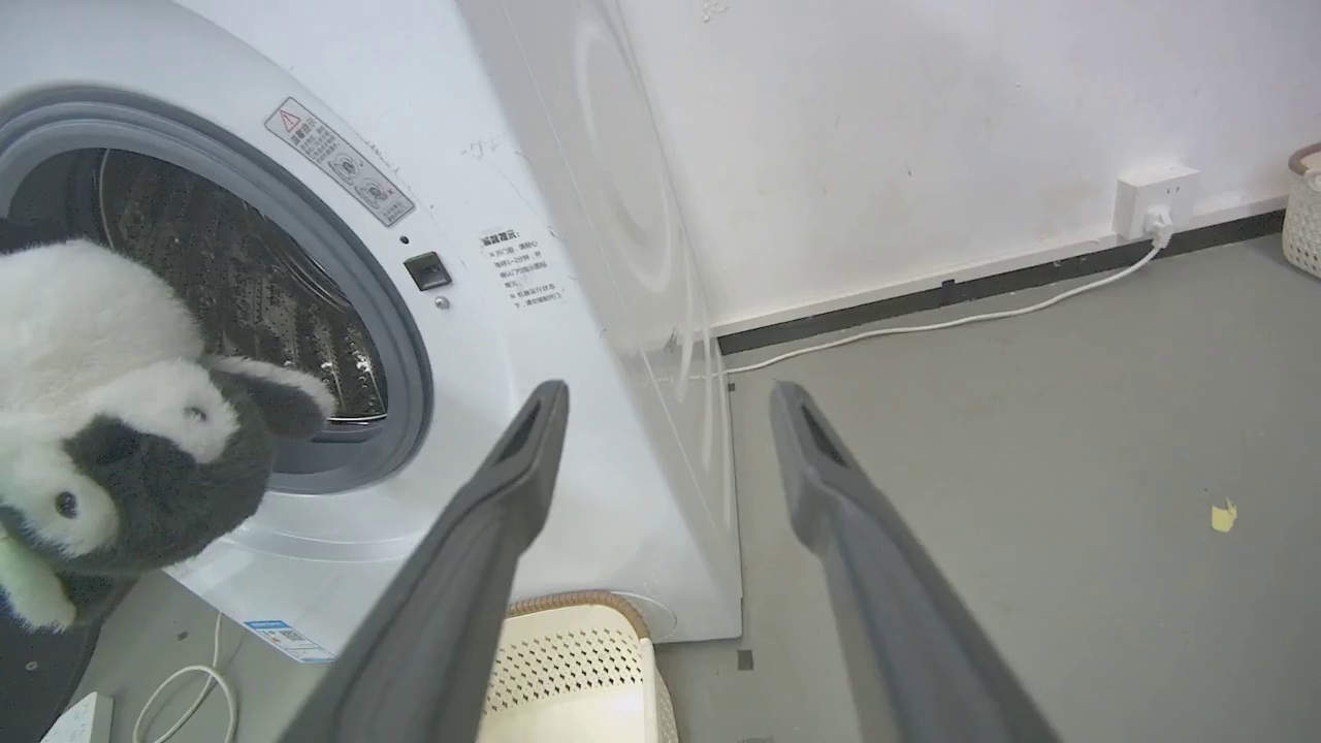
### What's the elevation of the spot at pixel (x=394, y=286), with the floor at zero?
Its height is 18.8 in.

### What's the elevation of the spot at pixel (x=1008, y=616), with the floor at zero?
Its height is 0.0 in.

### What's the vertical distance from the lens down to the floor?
The camera is at 22.5 in.

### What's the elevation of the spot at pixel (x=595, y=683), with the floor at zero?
Its height is 1.1 in.

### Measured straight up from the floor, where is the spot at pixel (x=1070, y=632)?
Its height is 0.0 in.

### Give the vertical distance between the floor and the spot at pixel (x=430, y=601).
It's 20.6 in up.

